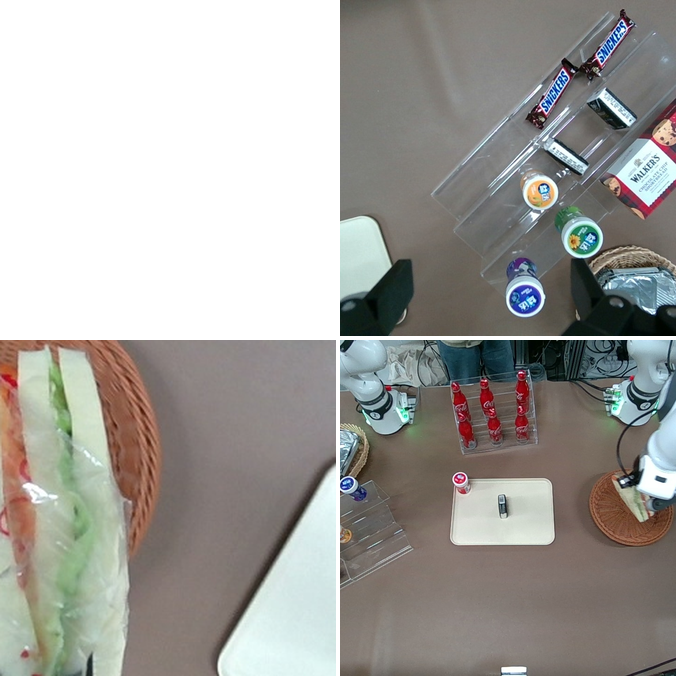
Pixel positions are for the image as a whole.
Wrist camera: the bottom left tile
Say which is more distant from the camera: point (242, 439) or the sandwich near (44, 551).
Point (242, 439) lies farther out.

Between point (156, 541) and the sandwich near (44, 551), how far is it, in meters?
0.368 m or so.

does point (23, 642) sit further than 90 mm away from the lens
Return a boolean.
true

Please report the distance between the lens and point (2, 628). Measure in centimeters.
About 13.2 cm.

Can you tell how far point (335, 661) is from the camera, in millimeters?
That's 546 mm.

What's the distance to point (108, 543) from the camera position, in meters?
0.145 m or so.

